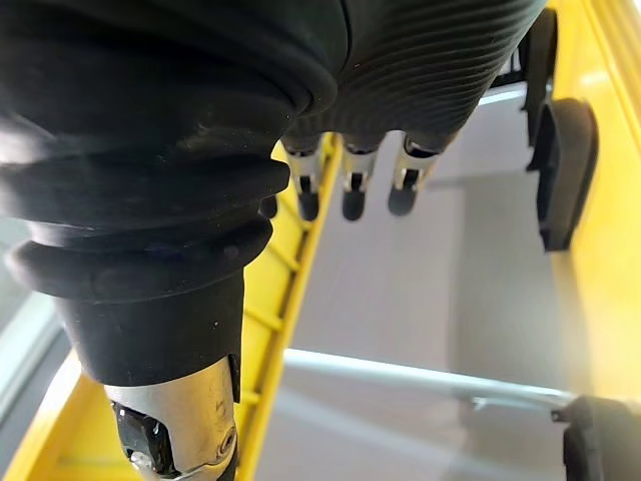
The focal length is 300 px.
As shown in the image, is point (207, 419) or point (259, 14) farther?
point (207, 419)

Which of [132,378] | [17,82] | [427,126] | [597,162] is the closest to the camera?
[17,82]

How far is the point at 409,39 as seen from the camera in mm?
65

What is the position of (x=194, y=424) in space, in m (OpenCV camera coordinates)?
(-0.026, 0.038, 0.067)

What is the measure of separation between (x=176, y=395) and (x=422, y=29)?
0.09 meters

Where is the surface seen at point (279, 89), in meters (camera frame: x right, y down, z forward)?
(-0.006, -0.031, 0.057)

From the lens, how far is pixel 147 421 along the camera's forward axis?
0.204 feet

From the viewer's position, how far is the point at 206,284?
2.48 inches

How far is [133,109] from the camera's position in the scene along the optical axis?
0.140ft

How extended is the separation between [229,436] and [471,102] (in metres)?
0.12

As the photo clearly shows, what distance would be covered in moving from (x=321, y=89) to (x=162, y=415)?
7.4cm

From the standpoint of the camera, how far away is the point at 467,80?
0.08 meters

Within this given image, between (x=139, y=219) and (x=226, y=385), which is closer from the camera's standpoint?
(x=139, y=219)

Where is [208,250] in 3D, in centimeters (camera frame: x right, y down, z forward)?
(-2.1, 0.0, 6.1)

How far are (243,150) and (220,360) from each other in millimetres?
45

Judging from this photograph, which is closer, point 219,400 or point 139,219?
point 139,219

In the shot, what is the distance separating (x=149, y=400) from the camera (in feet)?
0.20

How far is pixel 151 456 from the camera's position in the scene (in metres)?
0.06

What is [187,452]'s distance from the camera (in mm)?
67

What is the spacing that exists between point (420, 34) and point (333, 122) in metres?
0.04

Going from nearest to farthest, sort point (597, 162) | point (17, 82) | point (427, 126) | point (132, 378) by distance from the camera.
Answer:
point (17, 82) → point (132, 378) → point (427, 126) → point (597, 162)

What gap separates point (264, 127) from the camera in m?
0.06

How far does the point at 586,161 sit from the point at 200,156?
439 millimetres
